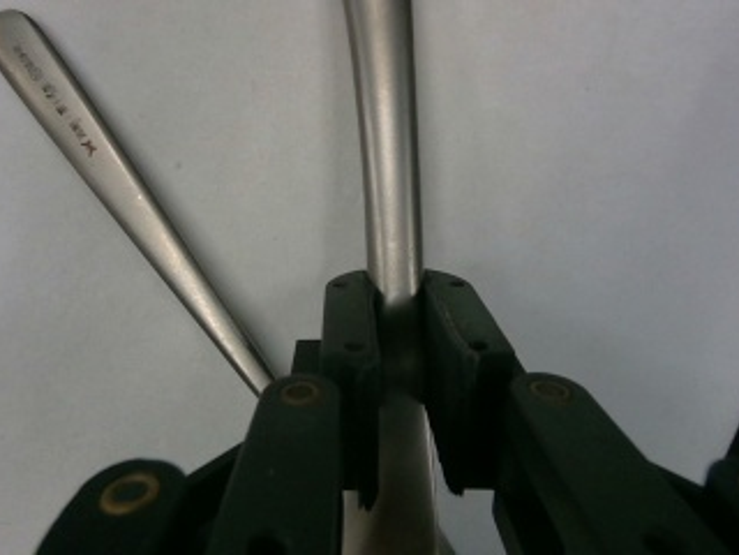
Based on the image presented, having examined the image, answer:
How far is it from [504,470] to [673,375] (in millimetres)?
73

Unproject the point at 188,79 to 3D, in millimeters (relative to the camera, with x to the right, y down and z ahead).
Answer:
(-42, -45, 113)

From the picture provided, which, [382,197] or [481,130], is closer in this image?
[382,197]

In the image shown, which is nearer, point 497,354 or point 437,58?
point 497,354

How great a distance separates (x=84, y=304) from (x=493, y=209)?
9.8 cm

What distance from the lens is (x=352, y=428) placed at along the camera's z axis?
7.0 cm

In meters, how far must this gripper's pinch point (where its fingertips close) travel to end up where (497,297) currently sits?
0.024

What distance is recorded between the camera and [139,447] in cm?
11.7

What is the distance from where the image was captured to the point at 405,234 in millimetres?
92

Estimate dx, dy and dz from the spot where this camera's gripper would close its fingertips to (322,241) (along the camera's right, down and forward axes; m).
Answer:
(-0.017, -0.016, 0.002)

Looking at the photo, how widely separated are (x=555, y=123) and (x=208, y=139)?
0.260 feet

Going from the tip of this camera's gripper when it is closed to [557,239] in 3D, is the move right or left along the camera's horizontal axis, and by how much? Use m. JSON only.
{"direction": "right", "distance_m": 0.037}

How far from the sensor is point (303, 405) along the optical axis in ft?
0.204

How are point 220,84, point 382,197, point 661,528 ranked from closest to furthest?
point 661,528
point 382,197
point 220,84

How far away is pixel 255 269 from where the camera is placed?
0.115 meters

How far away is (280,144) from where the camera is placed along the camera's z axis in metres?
0.114

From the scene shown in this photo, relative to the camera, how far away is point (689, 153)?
0.382 feet

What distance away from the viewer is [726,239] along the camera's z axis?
11.7cm

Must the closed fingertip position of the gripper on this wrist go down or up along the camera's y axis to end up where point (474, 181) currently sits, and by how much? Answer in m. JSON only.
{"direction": "up", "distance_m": 0.030}

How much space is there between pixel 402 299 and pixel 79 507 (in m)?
0.059

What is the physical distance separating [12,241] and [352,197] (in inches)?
3.16

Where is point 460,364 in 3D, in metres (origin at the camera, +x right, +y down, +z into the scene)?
(0.013, 0.012, 0.071)

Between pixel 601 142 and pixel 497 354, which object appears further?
pixel 601 142

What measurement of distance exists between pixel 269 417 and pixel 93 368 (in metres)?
0.077

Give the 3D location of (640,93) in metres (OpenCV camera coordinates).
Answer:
(0.062, -0.042, 0.115)

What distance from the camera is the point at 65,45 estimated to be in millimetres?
112

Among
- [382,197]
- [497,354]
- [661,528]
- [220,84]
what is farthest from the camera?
[220,84]
